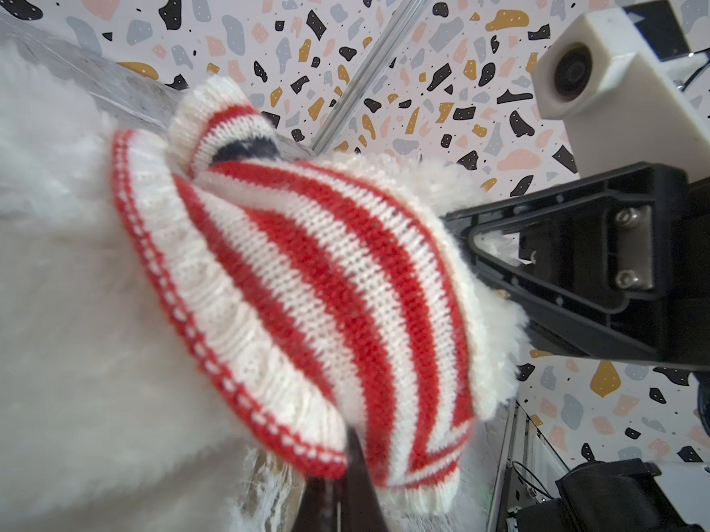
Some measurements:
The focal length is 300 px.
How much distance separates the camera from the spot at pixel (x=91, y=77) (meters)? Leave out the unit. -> 0.348
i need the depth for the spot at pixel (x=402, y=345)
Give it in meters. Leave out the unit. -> 0.079
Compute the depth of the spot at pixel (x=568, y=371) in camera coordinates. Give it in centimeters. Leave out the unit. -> 60.0
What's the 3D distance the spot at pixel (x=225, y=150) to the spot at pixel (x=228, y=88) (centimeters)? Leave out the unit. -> 2.4
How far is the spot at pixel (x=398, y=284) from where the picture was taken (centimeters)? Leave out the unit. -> 7.9
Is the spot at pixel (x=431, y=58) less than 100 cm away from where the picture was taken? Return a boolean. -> true
